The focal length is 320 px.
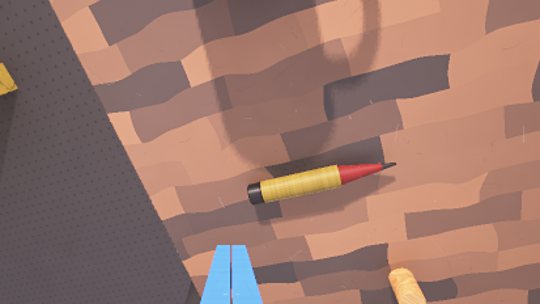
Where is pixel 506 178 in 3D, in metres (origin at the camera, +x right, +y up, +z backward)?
(0.185, -0.023, -0.280)

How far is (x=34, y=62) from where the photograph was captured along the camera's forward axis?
3.732 ft

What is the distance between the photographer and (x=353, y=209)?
0.963 feet

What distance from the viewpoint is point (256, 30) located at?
9.22 inches

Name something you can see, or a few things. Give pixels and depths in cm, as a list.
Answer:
- cylinder [407, 290]: 29.6 cm
- marker [310, 181]: 26.3 cm

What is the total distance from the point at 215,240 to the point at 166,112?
0.134m

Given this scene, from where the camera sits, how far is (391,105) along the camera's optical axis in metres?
0.256

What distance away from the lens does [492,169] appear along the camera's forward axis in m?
0.277

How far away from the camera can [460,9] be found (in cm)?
23.1

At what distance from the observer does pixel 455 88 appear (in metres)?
0.251

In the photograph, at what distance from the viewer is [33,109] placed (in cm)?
121.1

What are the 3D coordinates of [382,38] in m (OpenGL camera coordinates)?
(0.075, 0.077, -0.237)
